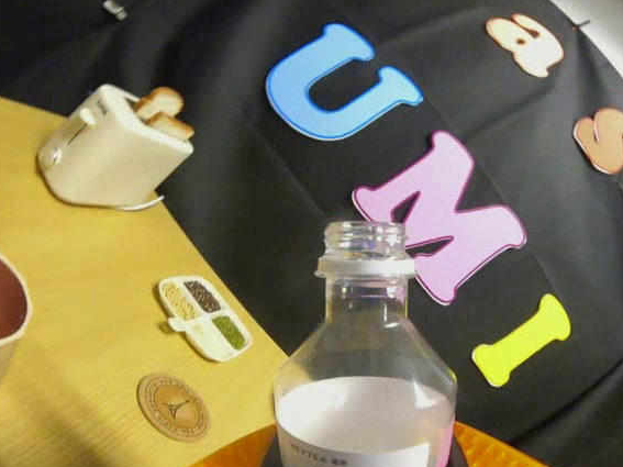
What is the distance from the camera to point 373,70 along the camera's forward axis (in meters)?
0.77

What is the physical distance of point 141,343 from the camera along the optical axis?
0.37m

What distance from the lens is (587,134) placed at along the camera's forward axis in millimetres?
730

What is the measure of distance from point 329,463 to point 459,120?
2.745 ft

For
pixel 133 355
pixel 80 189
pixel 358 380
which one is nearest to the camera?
pixel 358 380

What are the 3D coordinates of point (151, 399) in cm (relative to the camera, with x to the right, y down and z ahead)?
(-17.1, 18.2, 30.3)

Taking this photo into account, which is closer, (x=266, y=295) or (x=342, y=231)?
(x=342, y=231)

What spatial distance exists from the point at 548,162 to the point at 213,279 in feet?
2.72

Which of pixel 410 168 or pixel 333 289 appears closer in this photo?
pixel 333 289

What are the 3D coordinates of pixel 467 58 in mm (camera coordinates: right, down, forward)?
(363, -524, 749)

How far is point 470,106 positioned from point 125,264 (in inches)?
31.45

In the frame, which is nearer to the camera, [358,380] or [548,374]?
[358,380]

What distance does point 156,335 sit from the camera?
0.40m

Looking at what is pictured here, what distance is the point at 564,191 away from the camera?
0.73 metres

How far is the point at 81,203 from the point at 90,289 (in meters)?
0.18

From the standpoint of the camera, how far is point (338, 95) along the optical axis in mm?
770

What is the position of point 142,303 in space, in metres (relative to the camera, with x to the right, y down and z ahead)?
(-0.229, 0.098, 0.436)

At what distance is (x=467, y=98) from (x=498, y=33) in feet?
0.97

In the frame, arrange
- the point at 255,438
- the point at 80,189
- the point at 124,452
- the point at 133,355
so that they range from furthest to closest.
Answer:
the point at 80,189 → the point at 133,355 → the point at 124,452 → the point at 255,438

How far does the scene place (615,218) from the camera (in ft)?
2.37

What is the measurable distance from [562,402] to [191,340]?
984 mm

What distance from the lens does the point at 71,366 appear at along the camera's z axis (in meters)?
0.27

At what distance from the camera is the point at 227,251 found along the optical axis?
2.581ft
